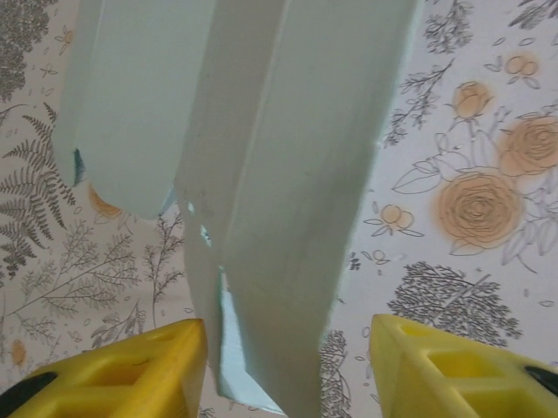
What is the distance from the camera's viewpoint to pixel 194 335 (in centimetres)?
8.4

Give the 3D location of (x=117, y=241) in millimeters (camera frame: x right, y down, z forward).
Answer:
(-127, 25, 260)

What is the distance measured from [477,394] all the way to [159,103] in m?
0.253

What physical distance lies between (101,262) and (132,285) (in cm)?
3.5

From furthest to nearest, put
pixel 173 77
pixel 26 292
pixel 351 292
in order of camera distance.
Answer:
1. pixel 26 292
2. pixel 173 77
3. pixel 351 292

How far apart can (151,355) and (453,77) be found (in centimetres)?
19.3

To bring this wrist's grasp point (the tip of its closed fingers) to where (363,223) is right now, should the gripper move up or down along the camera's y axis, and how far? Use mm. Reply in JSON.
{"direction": "up", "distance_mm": 26}

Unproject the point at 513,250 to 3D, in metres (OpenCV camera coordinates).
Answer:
(0.118, 0.021, 0.172)

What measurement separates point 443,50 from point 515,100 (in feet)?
0.151

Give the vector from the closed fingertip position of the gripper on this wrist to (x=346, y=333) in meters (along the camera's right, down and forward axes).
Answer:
(0.036, 0.039, 0.107)

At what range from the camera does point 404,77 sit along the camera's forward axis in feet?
0.624

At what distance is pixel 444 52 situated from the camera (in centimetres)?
18.3

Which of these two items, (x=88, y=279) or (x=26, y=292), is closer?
(x=88, y=279)

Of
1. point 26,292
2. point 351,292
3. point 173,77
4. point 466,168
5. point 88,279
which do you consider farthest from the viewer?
point 26,292

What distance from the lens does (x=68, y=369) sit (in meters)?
0.066

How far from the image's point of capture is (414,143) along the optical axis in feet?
0.618

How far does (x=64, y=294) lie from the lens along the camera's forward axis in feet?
0.916

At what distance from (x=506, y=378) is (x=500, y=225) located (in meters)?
0.137

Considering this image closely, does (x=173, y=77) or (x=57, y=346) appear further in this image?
(x=57, y=346)

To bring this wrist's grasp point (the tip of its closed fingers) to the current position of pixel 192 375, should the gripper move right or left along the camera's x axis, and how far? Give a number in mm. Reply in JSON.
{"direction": "left", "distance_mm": 24}

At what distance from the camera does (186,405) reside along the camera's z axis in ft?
0.253

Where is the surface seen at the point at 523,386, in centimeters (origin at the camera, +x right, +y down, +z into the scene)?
(4.1, 3.0, 5.7)

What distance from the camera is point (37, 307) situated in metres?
0.290

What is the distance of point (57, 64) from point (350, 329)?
0.313 meters

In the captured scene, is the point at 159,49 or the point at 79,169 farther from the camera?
the point at 79,169

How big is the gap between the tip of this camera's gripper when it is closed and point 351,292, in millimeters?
114

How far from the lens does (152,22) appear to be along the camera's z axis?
0.820ft
